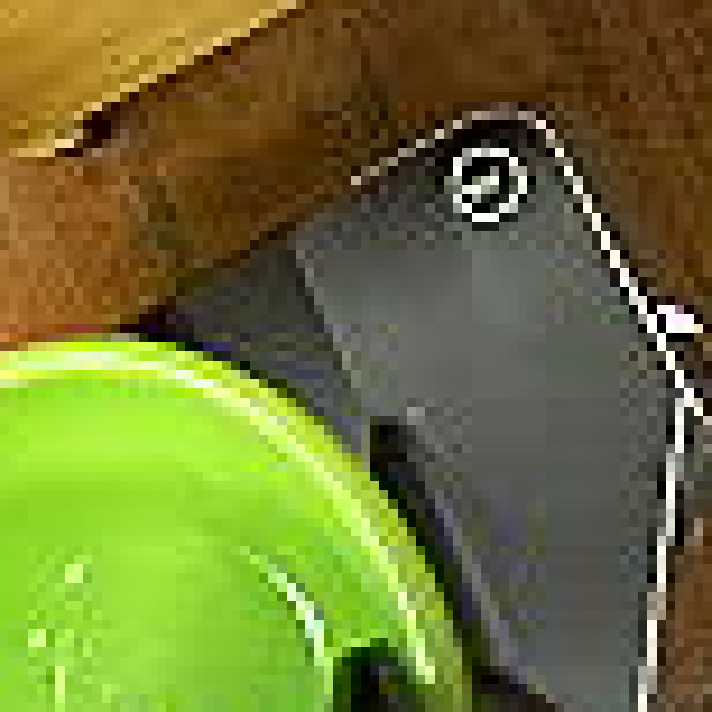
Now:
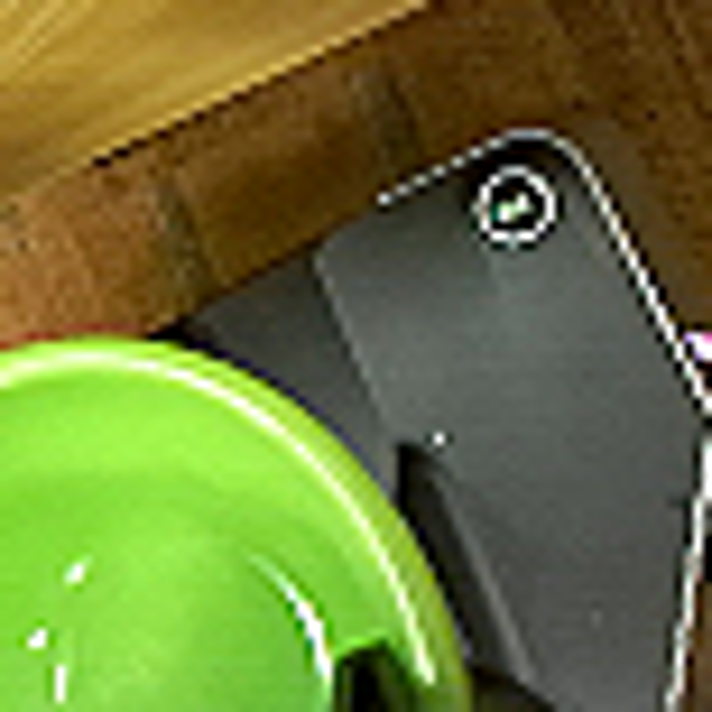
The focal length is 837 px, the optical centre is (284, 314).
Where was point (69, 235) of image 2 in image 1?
[50, 226]
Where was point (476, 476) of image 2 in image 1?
[455, 455]
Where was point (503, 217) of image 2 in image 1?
[475, 197]
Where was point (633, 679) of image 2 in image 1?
[607, 653]
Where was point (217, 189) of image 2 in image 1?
[196, 178]
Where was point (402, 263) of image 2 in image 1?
[376, 245]
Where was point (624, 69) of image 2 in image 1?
[595, 50]
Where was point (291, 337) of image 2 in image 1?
[269, 321]
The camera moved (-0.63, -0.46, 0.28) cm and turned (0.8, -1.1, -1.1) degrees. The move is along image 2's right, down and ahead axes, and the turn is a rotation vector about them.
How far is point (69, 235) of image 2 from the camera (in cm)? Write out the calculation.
In image 1: (50, 226)
Lens distortion: small
Corrected for the turn = (50, 226) rotated by (-0.8, 1.1, 1.1) degrees = (69, 234)
Shift in y = 234 − 235 = -1 px, too small to triangulate
Depth ≈ 118.1 cm
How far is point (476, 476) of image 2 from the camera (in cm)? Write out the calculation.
In image 1: (455, 455)
Lens distortion: small
Corrected for the turn = (455, 455) rotated by (-0.8, 1.1, 1.1) degrees = (469, 471)
Shift in x = 469 − 476 = -7 px, too small to triangulate
Depth ≈ 62.8 cm
